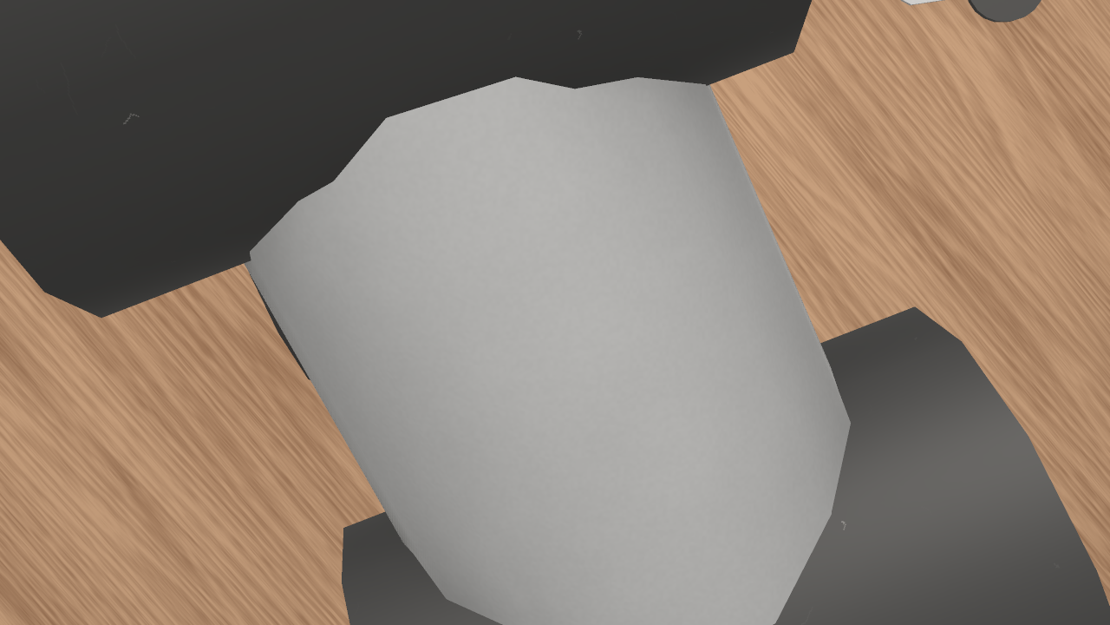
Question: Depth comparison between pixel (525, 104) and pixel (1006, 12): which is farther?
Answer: Comparing pixel (525, 104) with pixel (1006, 12), the object at greater depth is pixel (1006, 12).

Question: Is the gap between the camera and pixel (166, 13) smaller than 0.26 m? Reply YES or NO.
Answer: YES

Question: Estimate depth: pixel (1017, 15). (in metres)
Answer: Measured from the camera, pixel (1017, 15) is 0.53 m away.

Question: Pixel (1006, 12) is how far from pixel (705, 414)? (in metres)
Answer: The vector from pixel (705, 414) to pixel (1006, 12) has a length of 0.38 m.

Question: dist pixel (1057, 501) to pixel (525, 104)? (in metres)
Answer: The distance separating pixel (1057, 501) and pixel (525, 104) is roughly 0.09 m.

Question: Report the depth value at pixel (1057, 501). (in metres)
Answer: The range from the camera to pixel (1057, 501) is 0.21 m.

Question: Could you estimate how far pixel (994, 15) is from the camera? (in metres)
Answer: Pixel (994, 15) is at a depth of 0.53 m.

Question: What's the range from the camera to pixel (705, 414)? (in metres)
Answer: Measured from the camera, pixel (705, 414) is 0.20 m away.

